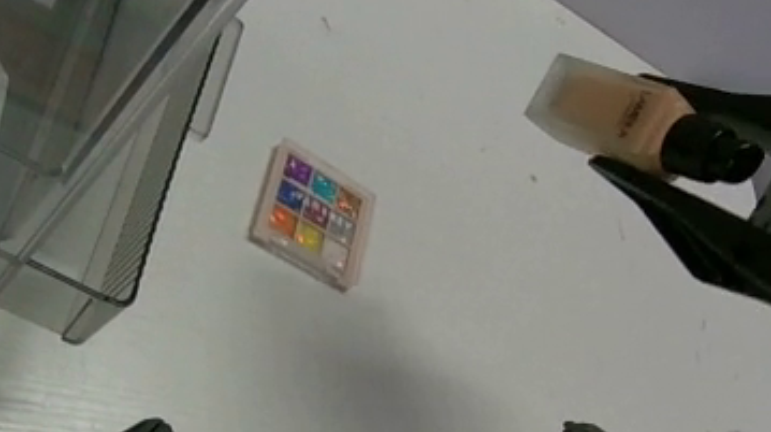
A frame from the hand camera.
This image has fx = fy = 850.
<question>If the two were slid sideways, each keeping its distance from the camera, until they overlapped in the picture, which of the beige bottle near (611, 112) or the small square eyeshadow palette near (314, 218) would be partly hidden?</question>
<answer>the small square eyeshadow palette</answer>
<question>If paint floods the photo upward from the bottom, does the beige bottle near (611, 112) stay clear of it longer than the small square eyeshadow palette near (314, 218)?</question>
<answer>yes</answer>
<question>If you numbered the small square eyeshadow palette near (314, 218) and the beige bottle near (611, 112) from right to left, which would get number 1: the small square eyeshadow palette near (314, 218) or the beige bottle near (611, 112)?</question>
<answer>the beige bottle</answer>
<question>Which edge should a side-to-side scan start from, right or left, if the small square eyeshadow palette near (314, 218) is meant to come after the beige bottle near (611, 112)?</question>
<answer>right</answer>
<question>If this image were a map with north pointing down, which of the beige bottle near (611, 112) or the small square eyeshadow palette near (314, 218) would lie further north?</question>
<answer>the small square eyeshadow palette</answer>
